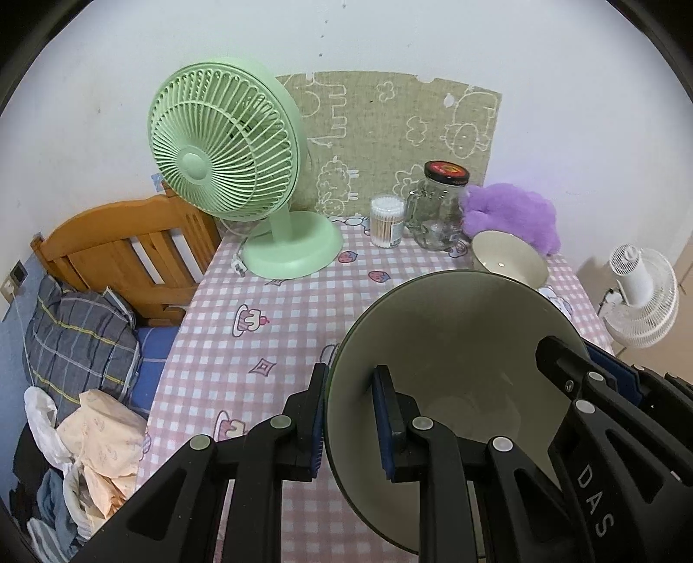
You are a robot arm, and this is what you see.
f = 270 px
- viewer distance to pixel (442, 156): 0.402 m
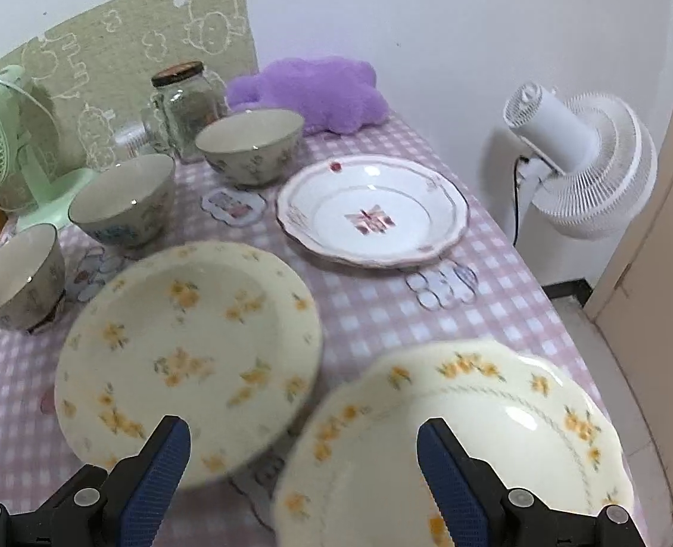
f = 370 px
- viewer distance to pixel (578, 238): 0.542 m
